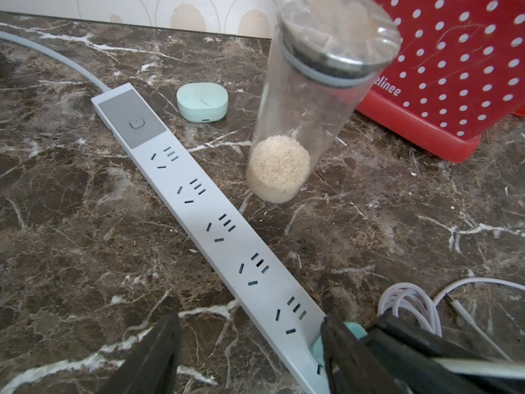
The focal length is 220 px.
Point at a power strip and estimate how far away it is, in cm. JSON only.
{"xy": [275, 300], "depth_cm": 17.3}
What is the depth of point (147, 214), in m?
0.217
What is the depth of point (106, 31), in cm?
31.9
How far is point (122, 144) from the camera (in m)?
0.214
